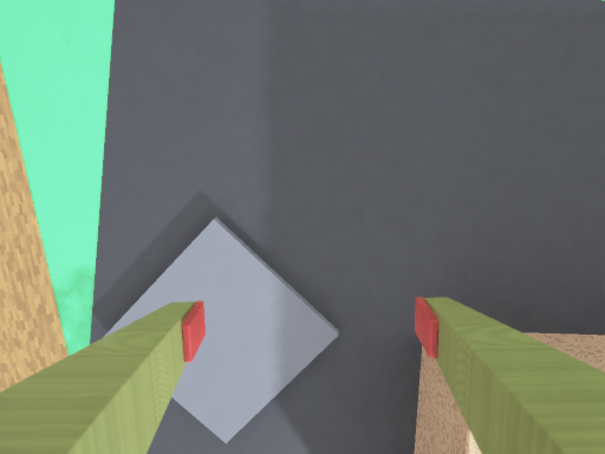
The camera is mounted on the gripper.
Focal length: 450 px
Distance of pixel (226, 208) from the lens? around 22.7 centimeters
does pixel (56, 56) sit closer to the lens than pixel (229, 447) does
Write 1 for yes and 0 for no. 1
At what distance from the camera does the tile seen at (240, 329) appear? around 23.1 centimeters
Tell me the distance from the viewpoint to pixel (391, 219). around 22.7 centimeters
